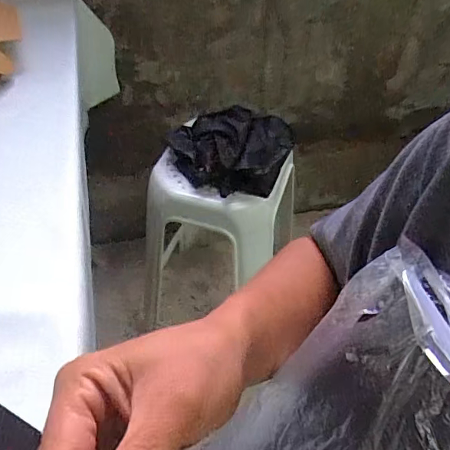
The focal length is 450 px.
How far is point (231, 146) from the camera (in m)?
0.851
